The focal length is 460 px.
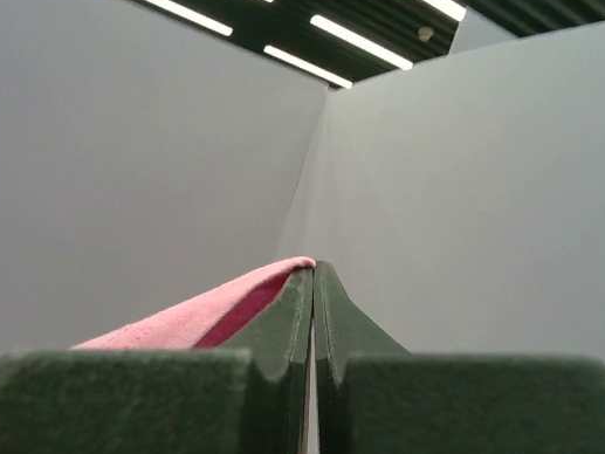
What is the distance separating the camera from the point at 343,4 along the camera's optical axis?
136.53 inches

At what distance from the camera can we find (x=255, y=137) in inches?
32.43

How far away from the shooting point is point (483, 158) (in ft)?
1.403

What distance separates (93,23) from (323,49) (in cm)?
330.3

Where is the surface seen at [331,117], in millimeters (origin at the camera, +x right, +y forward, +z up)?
(51, 792, 190)

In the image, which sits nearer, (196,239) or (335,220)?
(335,220)

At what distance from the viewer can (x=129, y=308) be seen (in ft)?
2.634

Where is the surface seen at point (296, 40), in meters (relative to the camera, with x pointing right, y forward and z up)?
(-0.048, 3.742, 1.539)

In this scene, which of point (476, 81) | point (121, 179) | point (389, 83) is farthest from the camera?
point (121, 179)

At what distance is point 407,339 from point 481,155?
199 millimetres

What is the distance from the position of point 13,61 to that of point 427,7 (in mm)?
3229

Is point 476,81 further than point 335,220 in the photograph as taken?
No

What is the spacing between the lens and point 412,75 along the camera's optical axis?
581 mm

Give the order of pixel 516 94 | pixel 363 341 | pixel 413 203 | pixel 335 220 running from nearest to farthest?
pixel 363 341
pixel 516 94
pixel 413 203
pixel 335 220

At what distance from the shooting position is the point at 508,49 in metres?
0.431

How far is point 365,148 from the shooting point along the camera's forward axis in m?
0.652

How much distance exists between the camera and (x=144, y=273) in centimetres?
80.1

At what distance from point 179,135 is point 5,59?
271 mm

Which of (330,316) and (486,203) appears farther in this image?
(486,203)

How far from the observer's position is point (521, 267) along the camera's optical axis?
1.189 ft

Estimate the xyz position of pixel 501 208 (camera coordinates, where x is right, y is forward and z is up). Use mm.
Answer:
(174, 395, 16)

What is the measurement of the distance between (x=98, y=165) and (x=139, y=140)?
0.076 meters

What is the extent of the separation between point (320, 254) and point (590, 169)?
429mm
